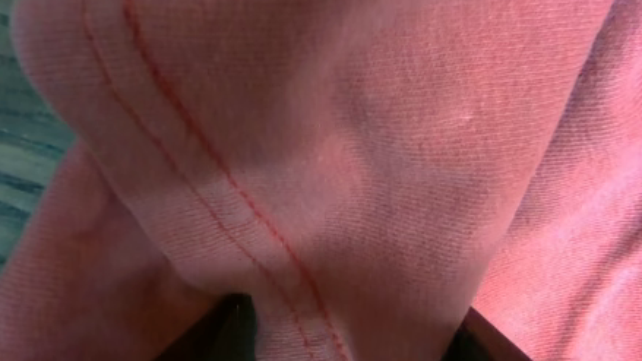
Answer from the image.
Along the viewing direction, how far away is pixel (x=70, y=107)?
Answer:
~3.2 inches
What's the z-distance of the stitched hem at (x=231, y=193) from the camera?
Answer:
~3.4 inches
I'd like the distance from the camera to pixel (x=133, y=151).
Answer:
~3.3 inches
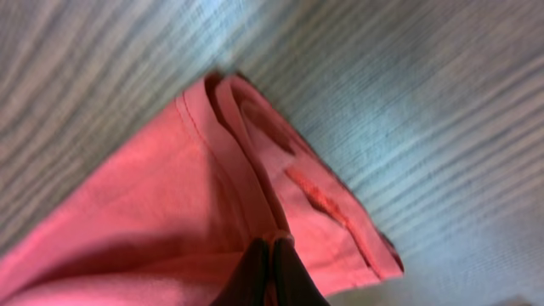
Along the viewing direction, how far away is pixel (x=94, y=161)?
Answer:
~6.3 inches
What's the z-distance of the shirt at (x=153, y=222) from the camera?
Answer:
~6.8 inches
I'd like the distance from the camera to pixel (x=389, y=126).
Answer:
~5.6 inches
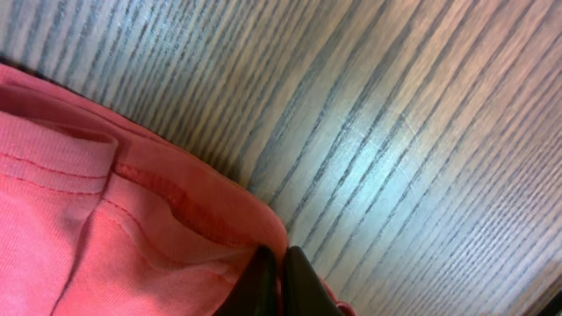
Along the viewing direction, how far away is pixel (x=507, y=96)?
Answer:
~4.8 inches
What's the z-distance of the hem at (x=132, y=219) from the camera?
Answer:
~4.2 inches
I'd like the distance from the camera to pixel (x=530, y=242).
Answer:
~6.0 inches
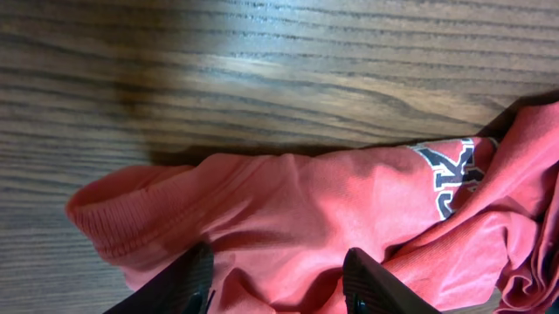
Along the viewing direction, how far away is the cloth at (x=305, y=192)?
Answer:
~4.4 inches
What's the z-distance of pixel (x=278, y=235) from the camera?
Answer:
~4.3 inches
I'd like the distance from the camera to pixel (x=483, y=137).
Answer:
~6.5 inches
